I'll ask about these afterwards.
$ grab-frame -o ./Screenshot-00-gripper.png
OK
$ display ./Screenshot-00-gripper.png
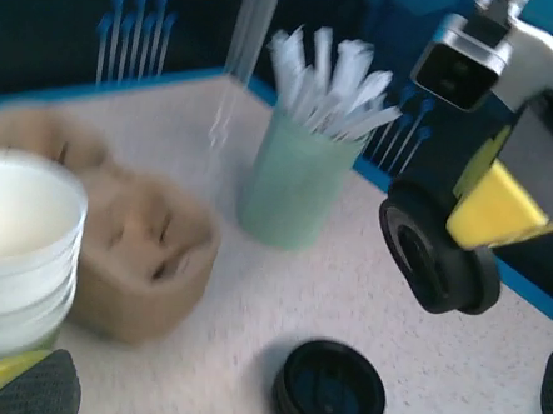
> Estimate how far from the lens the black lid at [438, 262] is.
The black lid at [438, 262] sits about 23.7 cm away.
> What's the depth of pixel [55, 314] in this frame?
29.3 cm, roughly.
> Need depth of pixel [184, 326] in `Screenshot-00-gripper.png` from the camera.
Looks like 45.1 cm.
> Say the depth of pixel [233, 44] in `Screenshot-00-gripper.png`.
Roughly 88.1 cm from the viewpoint.
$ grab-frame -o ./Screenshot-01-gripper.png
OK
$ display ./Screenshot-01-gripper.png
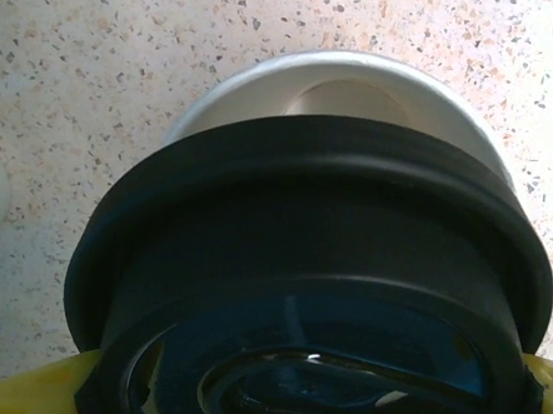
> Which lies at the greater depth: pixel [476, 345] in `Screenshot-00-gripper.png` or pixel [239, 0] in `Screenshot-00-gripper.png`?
pixel [239, 0] in `Screenshot-00-gripper.png`
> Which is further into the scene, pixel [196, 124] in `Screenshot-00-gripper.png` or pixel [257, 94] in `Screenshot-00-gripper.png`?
The farther one is pixel [257, 94] in `Screenshot-00-gripper.png`.
